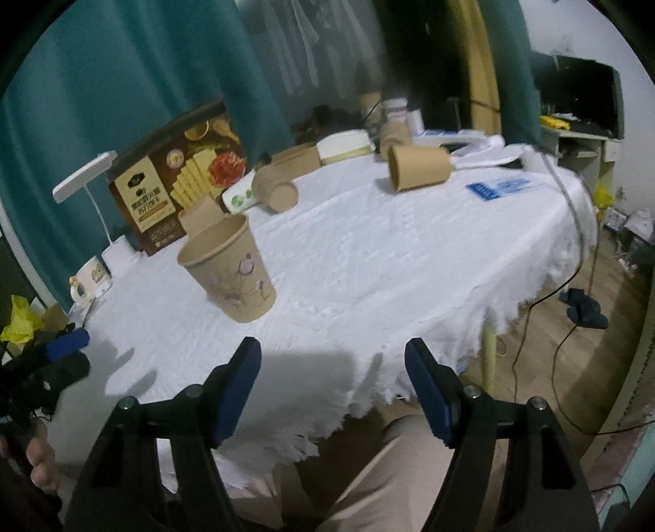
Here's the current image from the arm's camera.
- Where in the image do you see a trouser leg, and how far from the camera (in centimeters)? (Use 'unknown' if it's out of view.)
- <393, 463>, 25.6 cm
